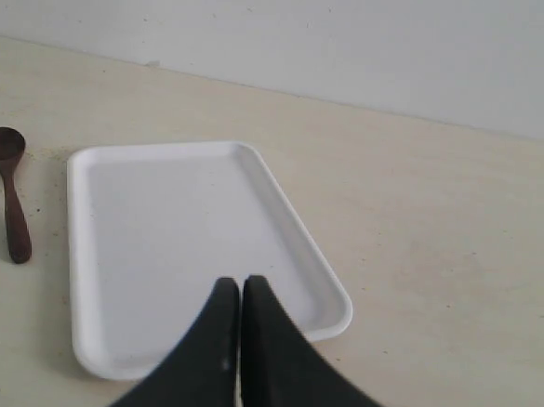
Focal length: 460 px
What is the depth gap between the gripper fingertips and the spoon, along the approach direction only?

33.7 centimetres.

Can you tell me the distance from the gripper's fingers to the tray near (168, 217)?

30.2 centimetres.

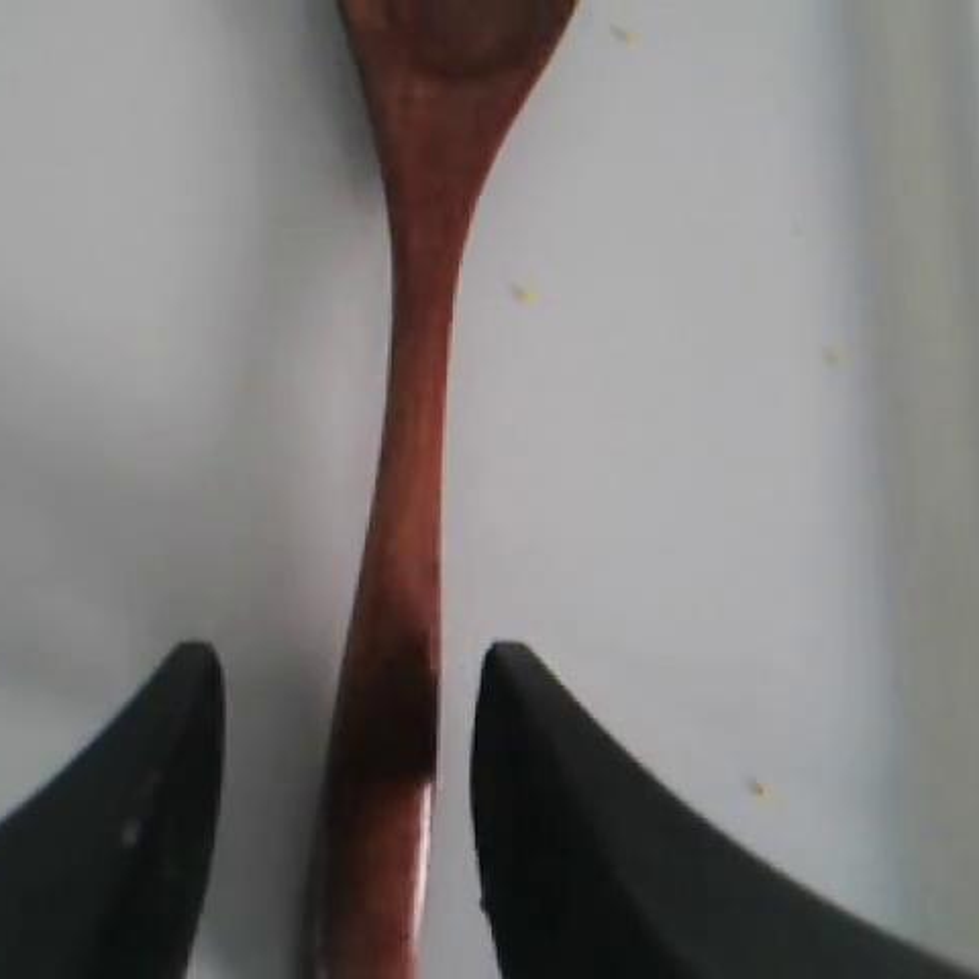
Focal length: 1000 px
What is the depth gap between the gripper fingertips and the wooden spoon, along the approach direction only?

5.1 centimetres.

